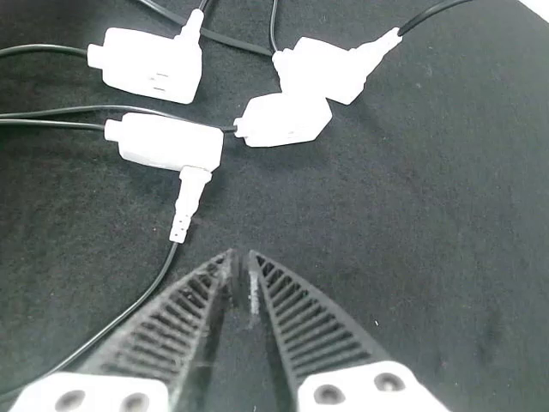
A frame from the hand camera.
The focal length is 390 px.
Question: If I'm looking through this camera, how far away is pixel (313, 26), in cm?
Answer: It's roughly 27.1 centimetres from the lens.

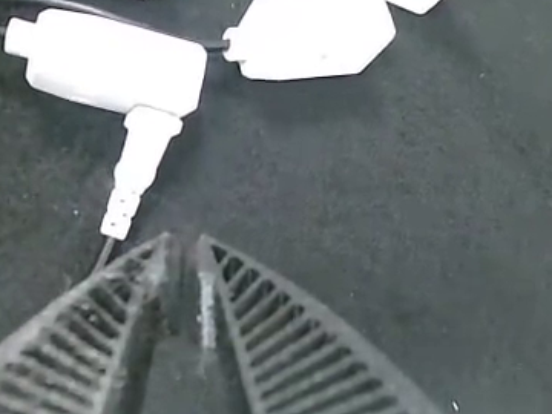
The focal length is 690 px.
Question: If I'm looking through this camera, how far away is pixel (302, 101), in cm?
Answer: It's roughly 23.9 centimetres from the lens.

